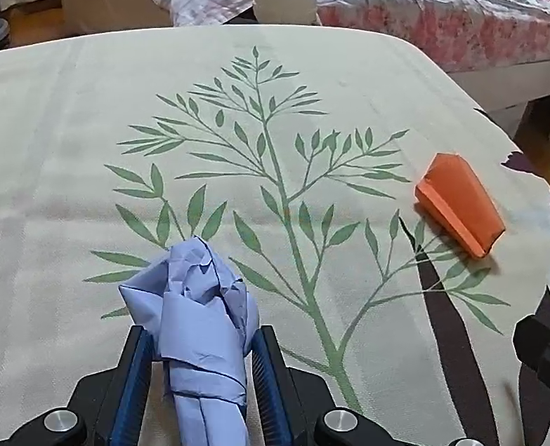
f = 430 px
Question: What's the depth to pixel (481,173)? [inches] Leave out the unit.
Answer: 10.1

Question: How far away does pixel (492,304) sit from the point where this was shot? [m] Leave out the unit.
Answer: 0.182

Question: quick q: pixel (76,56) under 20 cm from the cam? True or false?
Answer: false

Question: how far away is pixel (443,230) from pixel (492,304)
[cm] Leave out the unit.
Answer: 4.7

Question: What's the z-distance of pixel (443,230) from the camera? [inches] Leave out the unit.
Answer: 8.3

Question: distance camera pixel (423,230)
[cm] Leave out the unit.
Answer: 21.0

